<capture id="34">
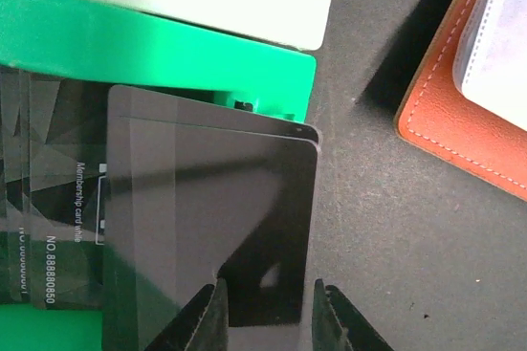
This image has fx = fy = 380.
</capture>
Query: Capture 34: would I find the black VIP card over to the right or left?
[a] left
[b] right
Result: a
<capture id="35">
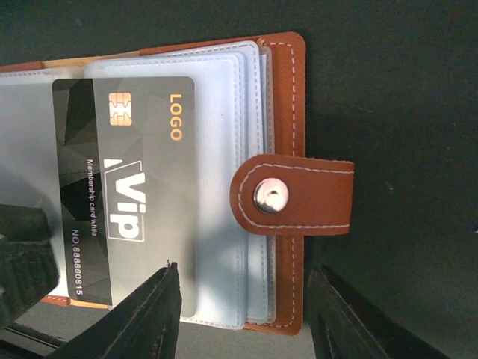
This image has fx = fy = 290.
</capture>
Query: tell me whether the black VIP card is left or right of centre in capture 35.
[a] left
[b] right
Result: a
